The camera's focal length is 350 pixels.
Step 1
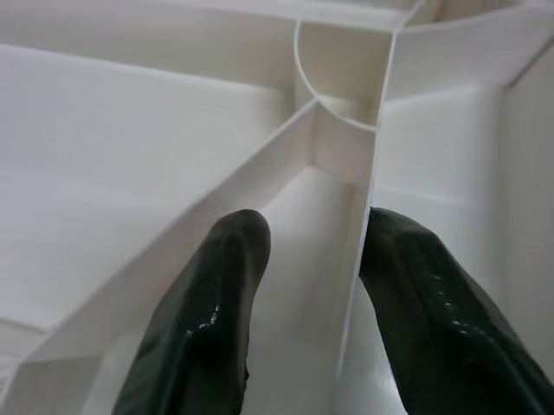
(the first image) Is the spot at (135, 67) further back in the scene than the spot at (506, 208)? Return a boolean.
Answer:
True
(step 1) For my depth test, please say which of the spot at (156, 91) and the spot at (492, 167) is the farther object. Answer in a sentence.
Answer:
Of the spot at (156, 91) and the spot at (492, 167), the camera is farther from the spot at (156, 91).
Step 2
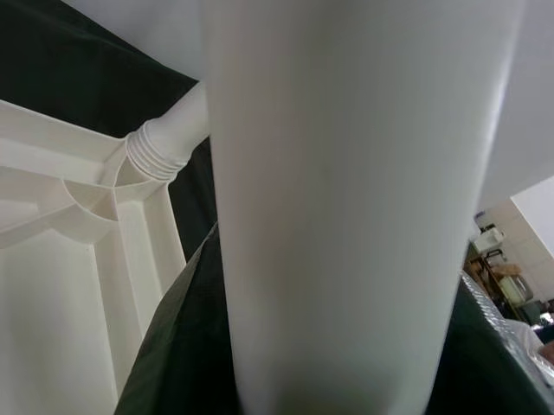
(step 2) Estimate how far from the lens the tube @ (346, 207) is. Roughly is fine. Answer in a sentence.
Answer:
The distance from the camera to the tube @ (346, 207) is 5 centimetres.
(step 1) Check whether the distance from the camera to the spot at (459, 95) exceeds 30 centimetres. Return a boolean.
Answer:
False
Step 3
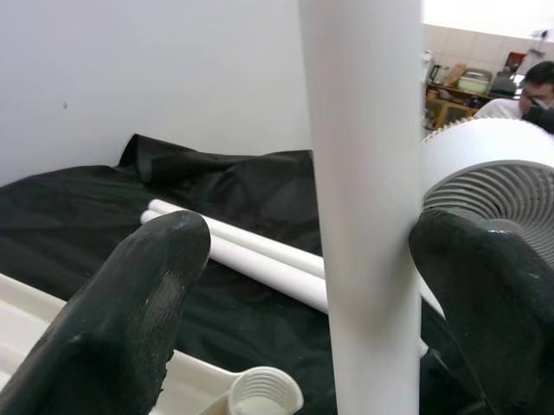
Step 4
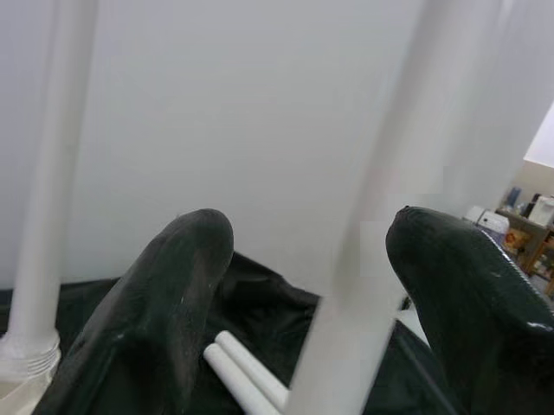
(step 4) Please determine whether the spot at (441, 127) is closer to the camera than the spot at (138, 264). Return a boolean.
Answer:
False
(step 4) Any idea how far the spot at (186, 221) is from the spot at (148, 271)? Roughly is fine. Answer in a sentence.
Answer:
The distance separating the spot at (186, 221) and the spot at (148, 271) is roughly 2 centimetres.
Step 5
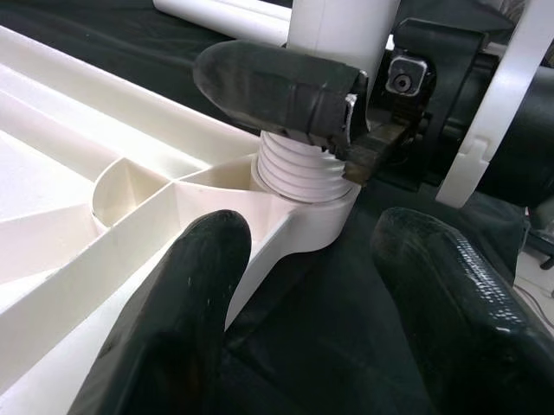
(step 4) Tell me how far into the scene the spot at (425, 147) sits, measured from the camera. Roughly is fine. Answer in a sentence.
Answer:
Measured from the camera, the spot at (425, 147) is 13 centimetres away.
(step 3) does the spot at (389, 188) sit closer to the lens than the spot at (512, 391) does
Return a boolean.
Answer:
False
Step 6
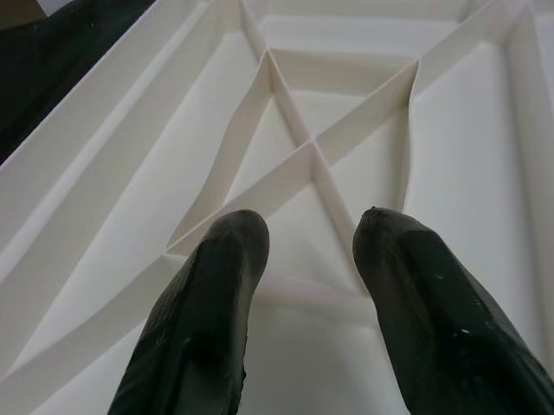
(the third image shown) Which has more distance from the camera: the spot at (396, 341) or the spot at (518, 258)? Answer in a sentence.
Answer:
Between the spot at (396, 341) and the spot at (518, 258), the one that lies farther from the camera is the spot at (396, 341).
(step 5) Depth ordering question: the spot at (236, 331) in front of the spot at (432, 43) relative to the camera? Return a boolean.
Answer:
False
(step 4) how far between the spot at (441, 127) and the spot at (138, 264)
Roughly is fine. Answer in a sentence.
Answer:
The real-world distance between the spot at (441, 127) and the spot at (138, 264) is approximately 11 centimetres.
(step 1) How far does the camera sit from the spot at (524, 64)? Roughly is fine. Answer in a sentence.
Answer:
The spot at (524, 64) has a depth from the camera of 14 centimetres.
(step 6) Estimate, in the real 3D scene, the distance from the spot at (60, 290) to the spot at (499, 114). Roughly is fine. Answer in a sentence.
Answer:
distance from the spot at (60, 290) to the spot at (499, 114) is roughly 22 centimetres
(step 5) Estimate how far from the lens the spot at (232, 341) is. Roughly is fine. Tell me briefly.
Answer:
The scene depth at the spot at (232, 341) is 15 centimetres.
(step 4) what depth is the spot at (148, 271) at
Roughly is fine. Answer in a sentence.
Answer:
The spot at (148, 271) appears at a camera distance of 7 centimetres.
